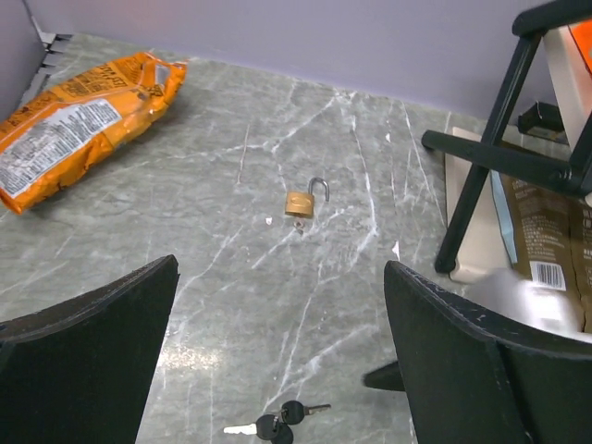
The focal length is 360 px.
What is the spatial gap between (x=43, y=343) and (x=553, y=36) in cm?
51.5

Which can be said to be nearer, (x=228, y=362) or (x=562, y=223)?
(x=228, y=362)

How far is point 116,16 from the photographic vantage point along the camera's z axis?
518 millimetres

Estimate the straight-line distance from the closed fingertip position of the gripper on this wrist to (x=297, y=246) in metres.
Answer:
0.314

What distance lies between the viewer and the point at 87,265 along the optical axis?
1.309 ft

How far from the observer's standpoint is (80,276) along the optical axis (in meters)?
0.393

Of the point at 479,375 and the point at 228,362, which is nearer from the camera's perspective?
the point at 479,375

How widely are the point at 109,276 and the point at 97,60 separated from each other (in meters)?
0.340

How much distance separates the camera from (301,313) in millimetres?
426

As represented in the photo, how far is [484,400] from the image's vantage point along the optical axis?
0.070m

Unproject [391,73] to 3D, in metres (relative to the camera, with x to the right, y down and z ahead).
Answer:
(0.158, -0.246, 0.588)

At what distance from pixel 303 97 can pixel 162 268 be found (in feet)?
1.653

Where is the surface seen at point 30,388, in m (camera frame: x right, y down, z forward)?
(-0.050, 0.031, 0.068)

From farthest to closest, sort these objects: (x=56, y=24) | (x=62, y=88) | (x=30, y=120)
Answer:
1. (x=56, y=24)
2. (x=62, y=88)
3. (x=30, y=120)

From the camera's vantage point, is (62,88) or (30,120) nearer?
(30,120)

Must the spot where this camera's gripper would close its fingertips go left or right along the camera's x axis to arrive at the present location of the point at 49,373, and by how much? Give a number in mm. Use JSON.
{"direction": "left", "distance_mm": 44}

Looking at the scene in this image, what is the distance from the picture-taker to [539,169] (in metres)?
0.323

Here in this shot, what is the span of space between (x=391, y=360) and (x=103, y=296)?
0.390m

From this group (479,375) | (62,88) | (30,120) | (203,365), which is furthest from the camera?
(62,88)

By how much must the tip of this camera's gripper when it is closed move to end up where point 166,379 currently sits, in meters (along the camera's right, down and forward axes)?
(-0.125, 0.141, 0.217)

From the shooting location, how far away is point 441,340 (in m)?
0.090

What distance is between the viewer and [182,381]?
368 mm

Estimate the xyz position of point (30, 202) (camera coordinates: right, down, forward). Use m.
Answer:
(-0.276, -0.023, 0.374)

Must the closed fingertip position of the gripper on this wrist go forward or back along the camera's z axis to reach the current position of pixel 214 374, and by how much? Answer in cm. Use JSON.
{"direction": "forward", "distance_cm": 22.8}

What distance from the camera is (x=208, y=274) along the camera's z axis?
0.423 m

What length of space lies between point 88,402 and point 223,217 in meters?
0.378

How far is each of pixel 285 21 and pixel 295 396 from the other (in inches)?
19.41
